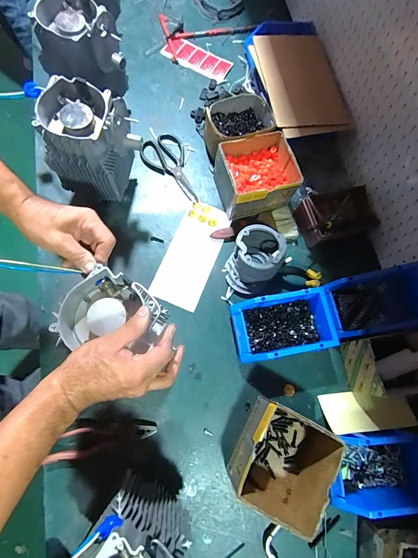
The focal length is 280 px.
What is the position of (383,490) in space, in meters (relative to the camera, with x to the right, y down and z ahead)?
(0.322, 0.390, 0.514)

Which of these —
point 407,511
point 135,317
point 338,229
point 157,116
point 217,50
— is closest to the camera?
point 135,317

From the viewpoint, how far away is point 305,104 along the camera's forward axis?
683 millimetres

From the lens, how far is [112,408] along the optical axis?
1.719ft

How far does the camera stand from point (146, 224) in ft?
2.050

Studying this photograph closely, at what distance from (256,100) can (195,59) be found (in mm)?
258

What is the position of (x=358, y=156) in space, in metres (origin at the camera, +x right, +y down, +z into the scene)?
(0.363, -0.296, 0.676)

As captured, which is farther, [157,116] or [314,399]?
[157,116]

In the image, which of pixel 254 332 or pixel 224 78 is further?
pixel 224 78

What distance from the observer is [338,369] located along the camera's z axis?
0.576 meters

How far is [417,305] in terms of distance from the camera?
54.8cm

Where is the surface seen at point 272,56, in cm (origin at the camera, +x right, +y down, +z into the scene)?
(15.9, -55.6, 69.6)

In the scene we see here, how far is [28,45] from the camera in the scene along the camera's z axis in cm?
119.7

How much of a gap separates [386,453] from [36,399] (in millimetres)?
615

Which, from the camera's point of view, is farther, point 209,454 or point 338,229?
point 338,229

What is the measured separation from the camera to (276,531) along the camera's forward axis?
1.580ft

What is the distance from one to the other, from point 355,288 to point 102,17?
716 mm

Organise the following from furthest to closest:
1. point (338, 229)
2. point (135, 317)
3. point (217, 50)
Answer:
point (217, 50) → point (338, 229) → point (135, 317)

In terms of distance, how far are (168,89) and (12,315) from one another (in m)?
0.716

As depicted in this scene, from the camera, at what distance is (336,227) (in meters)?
0.630

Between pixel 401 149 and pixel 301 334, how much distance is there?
1.401 ft

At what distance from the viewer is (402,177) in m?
0.566

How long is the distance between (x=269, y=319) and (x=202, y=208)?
29.5cm
